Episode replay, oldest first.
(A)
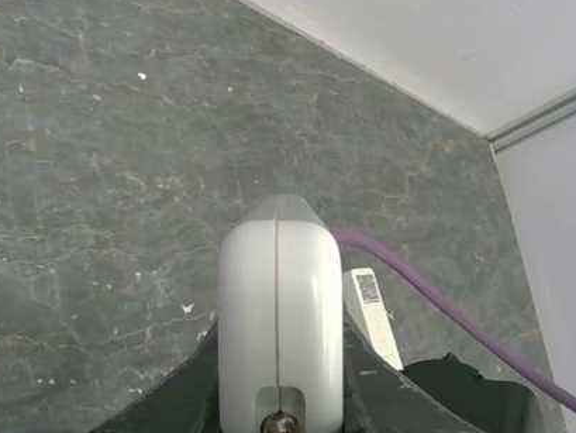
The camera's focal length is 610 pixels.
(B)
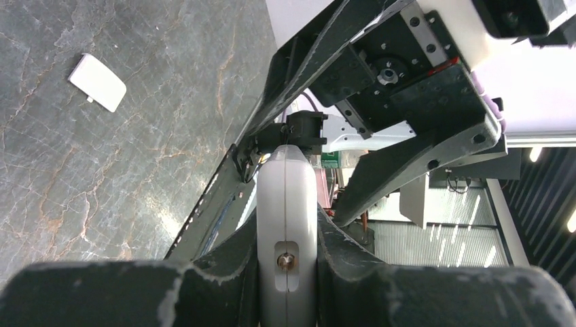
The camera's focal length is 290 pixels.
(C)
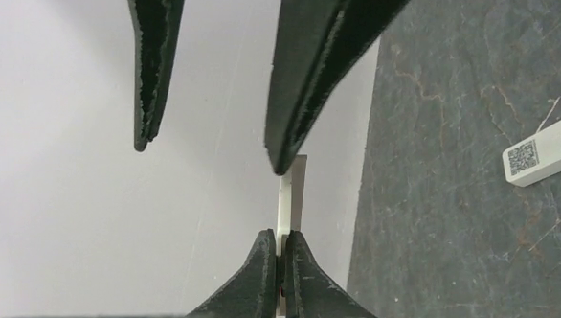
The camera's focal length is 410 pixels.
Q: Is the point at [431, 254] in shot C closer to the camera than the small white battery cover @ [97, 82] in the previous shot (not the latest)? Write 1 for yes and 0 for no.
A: 0
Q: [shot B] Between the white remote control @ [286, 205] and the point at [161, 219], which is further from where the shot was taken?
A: The point at [161, 219].
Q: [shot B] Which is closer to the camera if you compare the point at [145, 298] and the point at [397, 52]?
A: The point at [145, 298].
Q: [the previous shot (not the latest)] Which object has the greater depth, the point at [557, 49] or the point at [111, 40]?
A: The point at [557, 49].
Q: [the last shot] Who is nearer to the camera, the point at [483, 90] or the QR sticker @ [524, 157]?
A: The QR sticker @ [524, 157].
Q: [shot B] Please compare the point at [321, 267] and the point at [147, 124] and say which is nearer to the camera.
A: The point at [321, 267].
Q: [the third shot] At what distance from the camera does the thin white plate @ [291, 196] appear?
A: 13.2 cm.
